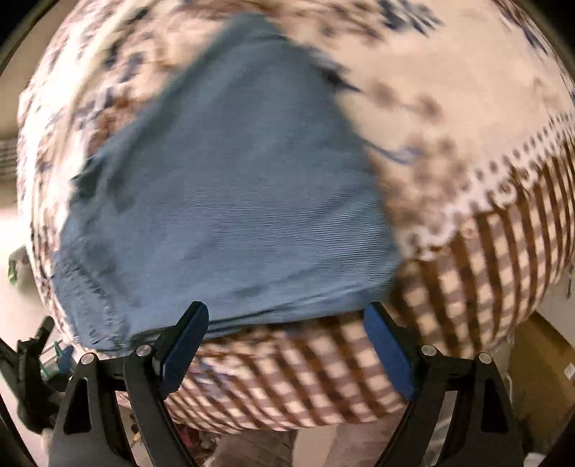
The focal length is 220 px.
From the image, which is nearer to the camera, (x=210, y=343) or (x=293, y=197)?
(x=293, y=197)

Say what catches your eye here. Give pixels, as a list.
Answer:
- blanket [467,108]

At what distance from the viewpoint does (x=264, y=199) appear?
0.13m

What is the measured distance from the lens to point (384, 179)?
0.13 metres

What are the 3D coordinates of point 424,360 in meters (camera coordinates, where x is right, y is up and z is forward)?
(0.050, -0.042, 0.060)

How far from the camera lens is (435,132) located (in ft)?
0.38

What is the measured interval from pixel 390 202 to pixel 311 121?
7.2 centimetres

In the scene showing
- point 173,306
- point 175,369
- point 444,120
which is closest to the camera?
point 175,369

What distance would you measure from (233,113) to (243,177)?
0.05 metres

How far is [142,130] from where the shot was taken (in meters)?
0.15

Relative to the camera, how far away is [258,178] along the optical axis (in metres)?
0.14

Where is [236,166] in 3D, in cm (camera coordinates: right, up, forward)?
(-3.3, 5.1, 13.8)

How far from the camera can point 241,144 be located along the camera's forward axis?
135 millimetres

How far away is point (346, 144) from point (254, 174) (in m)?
0.06

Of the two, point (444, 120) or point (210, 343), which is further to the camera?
point (210, 343)

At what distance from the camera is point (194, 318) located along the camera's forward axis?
0.09 metres

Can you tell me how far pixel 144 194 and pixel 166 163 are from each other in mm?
36

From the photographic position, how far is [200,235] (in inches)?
5.95
